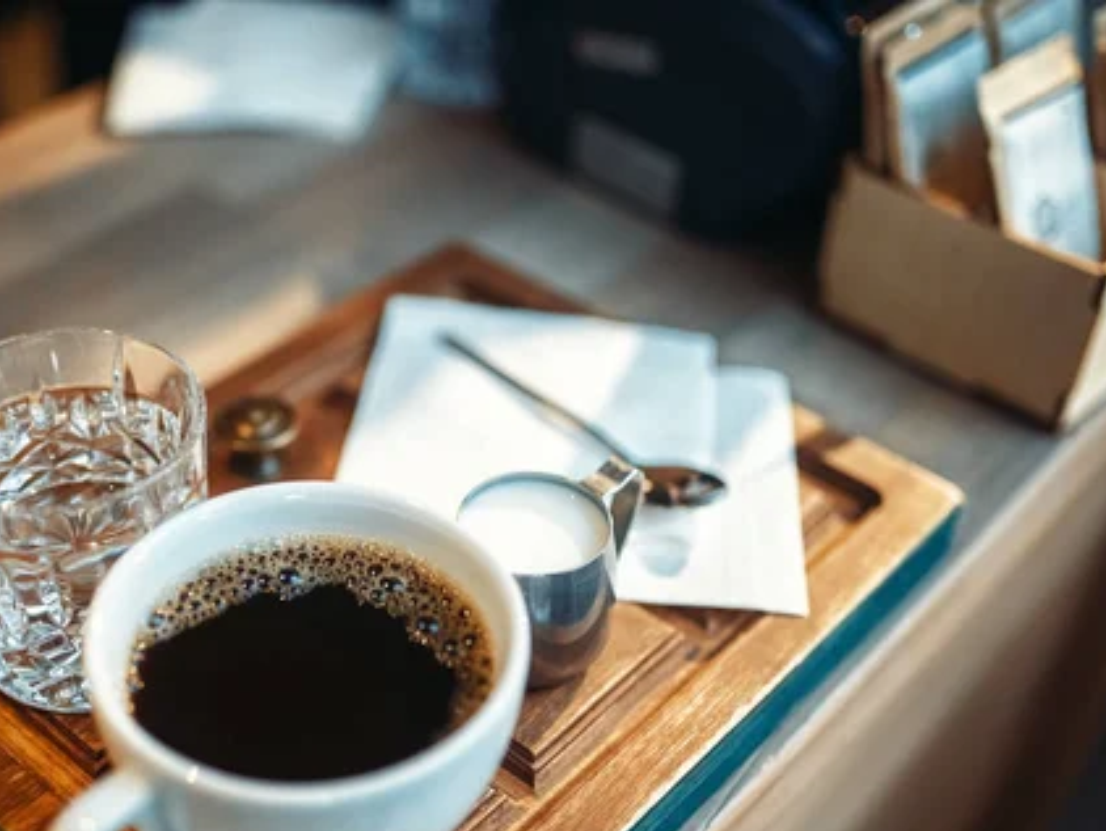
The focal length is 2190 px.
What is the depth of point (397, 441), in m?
0.69
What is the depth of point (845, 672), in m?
0.66
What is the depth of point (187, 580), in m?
0.57
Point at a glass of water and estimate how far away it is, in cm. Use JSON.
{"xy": [53, 486], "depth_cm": 63.1}
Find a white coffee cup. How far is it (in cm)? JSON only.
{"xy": [260, 808], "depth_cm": 50.6}
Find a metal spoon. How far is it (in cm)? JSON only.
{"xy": [653, 473], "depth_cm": 67.7}
